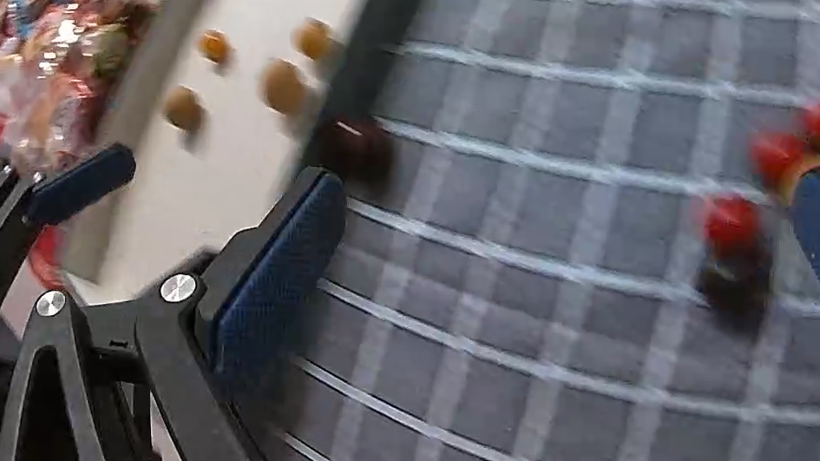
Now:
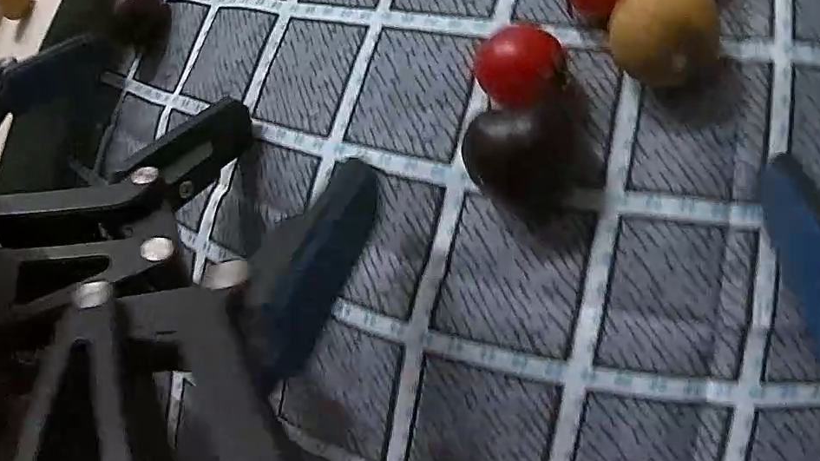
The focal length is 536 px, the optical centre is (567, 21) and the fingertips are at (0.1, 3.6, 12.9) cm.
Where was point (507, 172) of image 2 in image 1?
[725, 294]
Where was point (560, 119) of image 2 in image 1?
[757, 259]
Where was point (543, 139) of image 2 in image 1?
[752, 275]
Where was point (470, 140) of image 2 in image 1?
[706, 277]
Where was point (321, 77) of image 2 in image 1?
[564, 219]
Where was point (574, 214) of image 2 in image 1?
[753, 309]
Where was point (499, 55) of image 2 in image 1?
[719, 221]
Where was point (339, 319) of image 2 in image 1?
[598, 391]
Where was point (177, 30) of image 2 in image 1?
[402, 162]
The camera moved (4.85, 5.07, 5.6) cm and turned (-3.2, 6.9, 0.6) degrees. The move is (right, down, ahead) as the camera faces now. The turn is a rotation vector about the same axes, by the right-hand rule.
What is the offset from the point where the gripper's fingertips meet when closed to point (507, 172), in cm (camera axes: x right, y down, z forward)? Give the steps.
In image 1: (725, 294)
Lens distortion: too large to triangulate
Depth ≈ 11.1 cm
Right of the camera = (x − centre x) × depth / focal length = (507 − 567) × 11.1 / 536 = -1.2 cm
Down from the camera = (y − centre y) × depth / focal length = (172 − 21) × 11.1 / 536 = 3.1 cm
Offset = (right, down, depth) − fingertips = (-1.2, 3.1, 11.1) − (0.1, 3.6, 12.9) = (-1.3, -0.5, -1.8) cm
Between the fingers? yes
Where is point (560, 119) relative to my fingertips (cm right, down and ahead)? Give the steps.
In image 1: (757, 259)
Lens distortion: too large to triangulate
Depth ≈ 11.5 cm
Right of the camera = (x − centre x) × depth / focal length = (560 − 567) × 11.5 / 536 = -0.2 cm
Down from the camera = (y − centre y) × depth / focal length = (119 − 21) × 11.5 / 536 = 2.1 cm
Offset = (right, down, depth) − fingertips = (-0.2, 2.1, 11.5) − (0.1, 3.6, 12.9) = (-0.3, -1.5, -1.4) cm
Between the fingers? no
